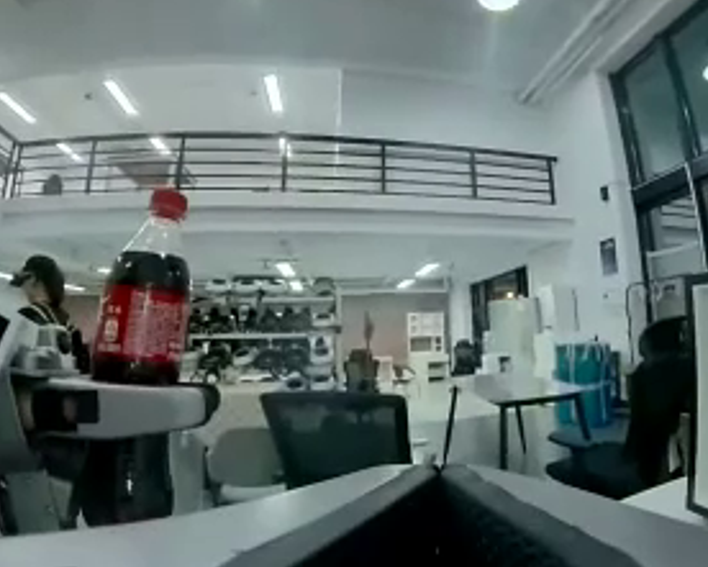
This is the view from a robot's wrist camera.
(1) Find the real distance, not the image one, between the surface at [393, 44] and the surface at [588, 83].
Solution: about 2.52 m
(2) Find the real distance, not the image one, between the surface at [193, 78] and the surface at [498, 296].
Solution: about 5.23 m
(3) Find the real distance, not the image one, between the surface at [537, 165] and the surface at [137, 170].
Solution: about 5.23 m
